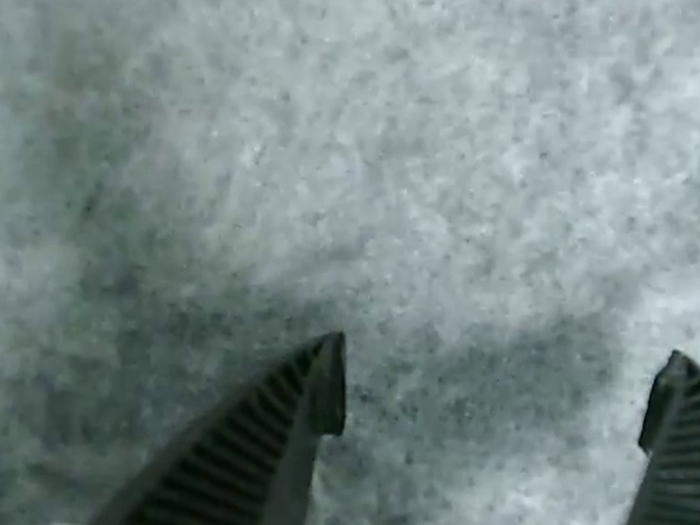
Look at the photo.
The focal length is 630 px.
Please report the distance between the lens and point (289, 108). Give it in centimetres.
I'd estimate 14.5 centimetres.

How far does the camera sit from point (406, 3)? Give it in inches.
It's roughly 5.6 inches from the lens.

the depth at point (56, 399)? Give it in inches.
It's roughly 5.8 inches from the lens.

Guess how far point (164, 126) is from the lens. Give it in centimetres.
15.0 centimetres from the camera.

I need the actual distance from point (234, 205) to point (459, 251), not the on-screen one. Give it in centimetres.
It comes to 5.2 centimetres.

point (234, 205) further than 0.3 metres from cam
No

